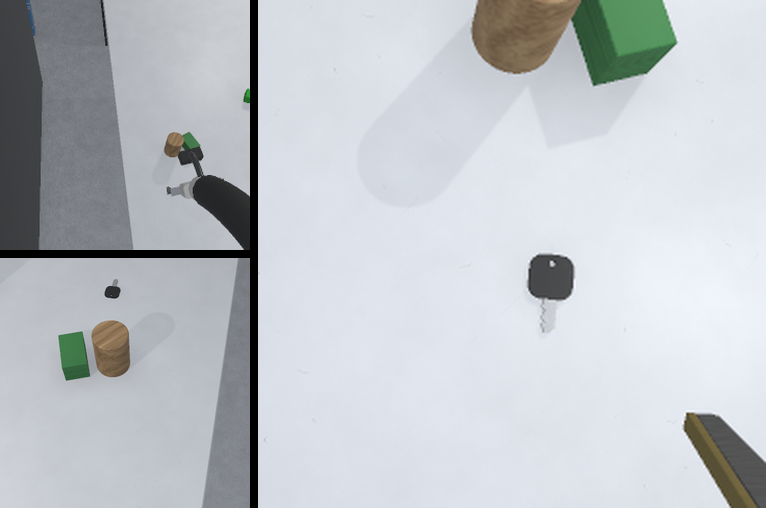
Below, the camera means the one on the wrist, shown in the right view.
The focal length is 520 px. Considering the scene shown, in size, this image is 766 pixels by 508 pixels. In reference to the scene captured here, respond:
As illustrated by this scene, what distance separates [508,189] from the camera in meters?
0.306

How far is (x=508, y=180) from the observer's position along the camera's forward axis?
306mm

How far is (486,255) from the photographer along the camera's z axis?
0.297 m

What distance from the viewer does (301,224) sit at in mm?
277

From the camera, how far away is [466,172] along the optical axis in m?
0.302

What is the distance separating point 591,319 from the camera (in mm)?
306

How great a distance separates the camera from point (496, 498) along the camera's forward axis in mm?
280
